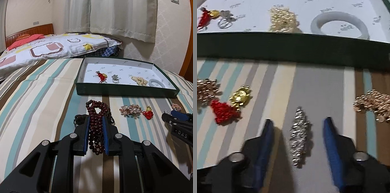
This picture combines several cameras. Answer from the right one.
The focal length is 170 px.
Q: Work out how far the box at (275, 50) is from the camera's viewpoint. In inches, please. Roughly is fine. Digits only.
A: 6
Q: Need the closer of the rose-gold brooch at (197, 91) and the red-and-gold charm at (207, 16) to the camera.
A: rose-gold brooch
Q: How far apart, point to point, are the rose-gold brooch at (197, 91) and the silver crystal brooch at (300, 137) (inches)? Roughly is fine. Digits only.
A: 4
